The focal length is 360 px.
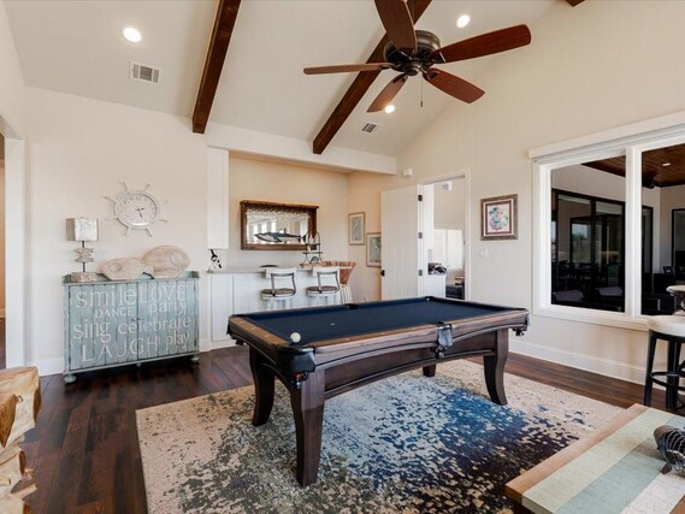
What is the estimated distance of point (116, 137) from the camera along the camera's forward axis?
4426 millimetres

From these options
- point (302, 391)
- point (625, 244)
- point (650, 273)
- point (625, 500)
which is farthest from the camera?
point (650, 273)

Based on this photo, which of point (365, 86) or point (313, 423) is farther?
point (365, 86)

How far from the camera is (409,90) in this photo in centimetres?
495

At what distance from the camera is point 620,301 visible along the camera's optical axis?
3.99 metres

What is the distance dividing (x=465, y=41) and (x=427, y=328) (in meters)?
2.00

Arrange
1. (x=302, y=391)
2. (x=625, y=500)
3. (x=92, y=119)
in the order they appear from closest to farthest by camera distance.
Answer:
(x=625, y=500)
(x=302, y=391)
(x=92, y=119)

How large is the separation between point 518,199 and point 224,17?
148 inches

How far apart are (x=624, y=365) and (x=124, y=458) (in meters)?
4.41

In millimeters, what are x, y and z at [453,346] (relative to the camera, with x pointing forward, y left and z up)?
(2668, -845, -674)

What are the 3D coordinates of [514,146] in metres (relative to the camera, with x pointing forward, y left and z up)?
(4.39, -2.17, 1.39)

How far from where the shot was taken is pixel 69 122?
4.20 metres

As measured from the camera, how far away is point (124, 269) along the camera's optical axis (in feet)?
13.3

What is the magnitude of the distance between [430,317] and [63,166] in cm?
435

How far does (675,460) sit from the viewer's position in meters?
1.32

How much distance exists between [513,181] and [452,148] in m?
1.17

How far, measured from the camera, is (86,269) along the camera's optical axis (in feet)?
14.0

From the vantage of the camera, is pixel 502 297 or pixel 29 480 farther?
pixel 502 297

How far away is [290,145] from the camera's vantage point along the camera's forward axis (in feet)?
18.2

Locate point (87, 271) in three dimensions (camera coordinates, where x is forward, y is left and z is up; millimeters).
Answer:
(4208, 2902, -164)

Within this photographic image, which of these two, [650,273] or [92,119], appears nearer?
[92,119]

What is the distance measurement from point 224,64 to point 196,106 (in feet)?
2.09

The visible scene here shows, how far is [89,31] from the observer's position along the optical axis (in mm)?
3626
